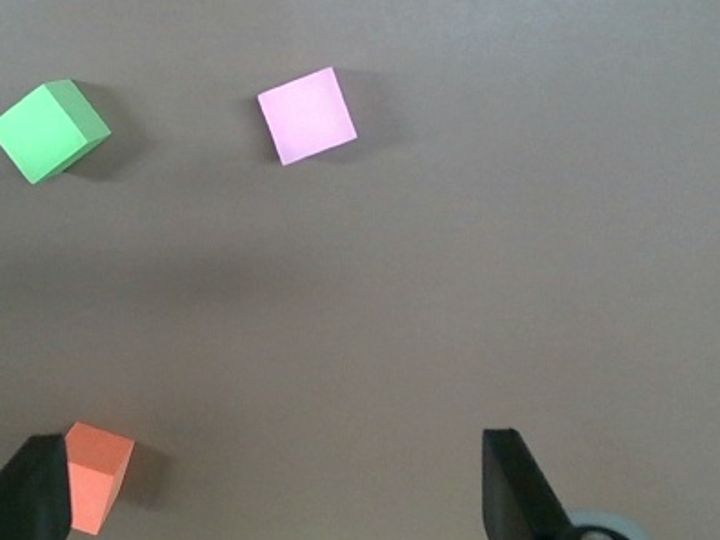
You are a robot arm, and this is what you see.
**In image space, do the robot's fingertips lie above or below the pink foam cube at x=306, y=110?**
below

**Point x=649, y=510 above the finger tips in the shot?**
no

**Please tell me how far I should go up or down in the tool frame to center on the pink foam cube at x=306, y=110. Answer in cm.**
up 7.3

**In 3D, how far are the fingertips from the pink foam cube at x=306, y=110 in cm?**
40.5

